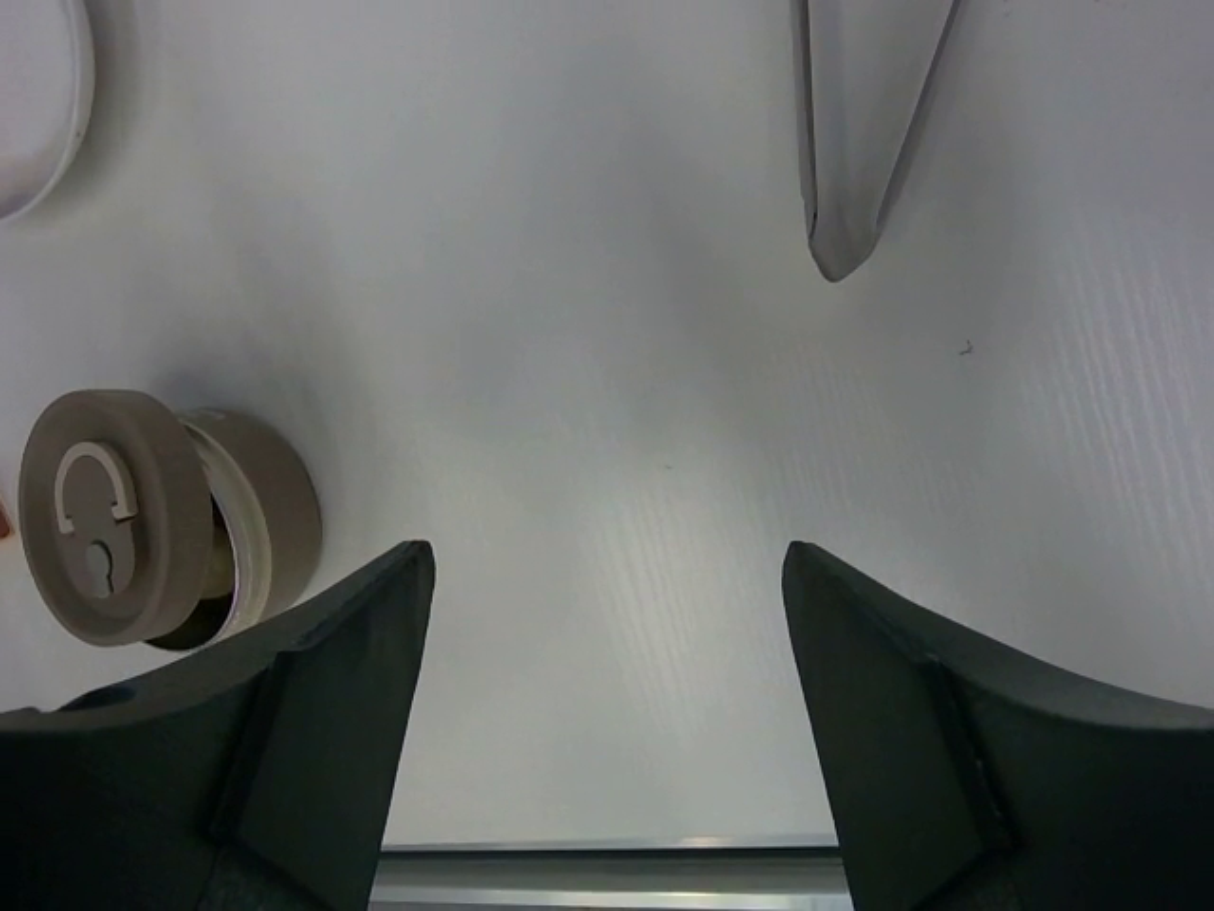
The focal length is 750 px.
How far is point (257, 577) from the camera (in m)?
0.340
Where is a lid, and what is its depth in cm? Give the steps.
Position in the image: (116, 494)
Edges: (115, 391), (115, 644)
Apparent size = 644 − 391 = 253 px
Physical size ≈ 11.1 cm
Depth = focal length × physical size / apparent size = 750 × 11.1 / 253 = 32.9 cm
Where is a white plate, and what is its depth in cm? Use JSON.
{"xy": [40, 124], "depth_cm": 37.2}
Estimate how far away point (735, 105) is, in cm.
26.6
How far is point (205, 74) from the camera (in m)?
0.341
